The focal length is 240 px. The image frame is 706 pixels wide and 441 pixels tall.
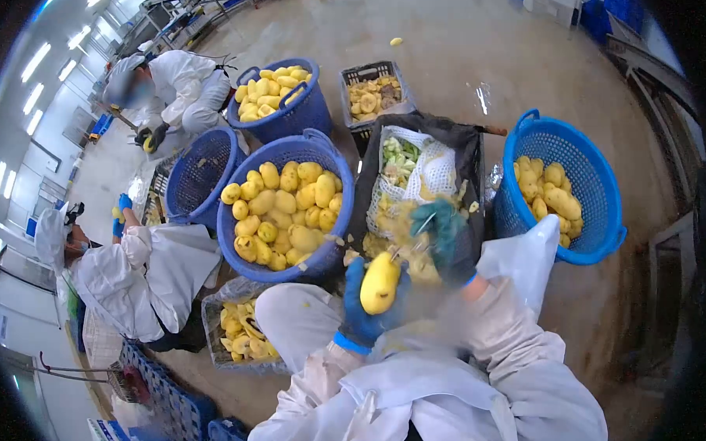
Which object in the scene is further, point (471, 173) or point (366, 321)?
point (471, 173)

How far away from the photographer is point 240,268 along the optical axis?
62.7 centimetres

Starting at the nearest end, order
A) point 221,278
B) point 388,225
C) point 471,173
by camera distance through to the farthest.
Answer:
point 471,173, point 388,225, point 221,278

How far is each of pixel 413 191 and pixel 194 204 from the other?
3.386 ft

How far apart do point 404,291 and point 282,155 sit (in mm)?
593

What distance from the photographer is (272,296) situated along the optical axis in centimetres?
46.5

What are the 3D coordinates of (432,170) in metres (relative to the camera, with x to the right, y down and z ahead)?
(0.234, -0.147, 0.670)

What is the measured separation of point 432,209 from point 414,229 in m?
0.04

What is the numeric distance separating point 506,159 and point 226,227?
850 millimetres

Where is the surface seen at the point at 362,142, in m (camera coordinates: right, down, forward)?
(0.039, -0.315, 0.932)

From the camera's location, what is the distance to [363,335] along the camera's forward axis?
13.81 inches

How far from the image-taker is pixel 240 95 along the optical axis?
3.020ft

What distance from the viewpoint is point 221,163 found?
1.10 metres

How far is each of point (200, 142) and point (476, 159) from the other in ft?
3.75

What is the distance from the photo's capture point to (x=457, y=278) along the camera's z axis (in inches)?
12.96

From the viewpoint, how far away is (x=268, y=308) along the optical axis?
1.488 feet

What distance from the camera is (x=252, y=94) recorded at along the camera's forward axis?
2.885 ft

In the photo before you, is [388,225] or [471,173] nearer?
[471,173]

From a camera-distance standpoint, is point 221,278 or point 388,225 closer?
point 388,225

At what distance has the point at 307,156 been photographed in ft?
2.53

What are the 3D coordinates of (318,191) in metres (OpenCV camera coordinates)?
(-0.108, -0.091, 0.739)

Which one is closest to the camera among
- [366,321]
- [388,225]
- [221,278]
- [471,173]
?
[366,321]

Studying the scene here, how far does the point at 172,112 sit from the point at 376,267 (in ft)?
3.62
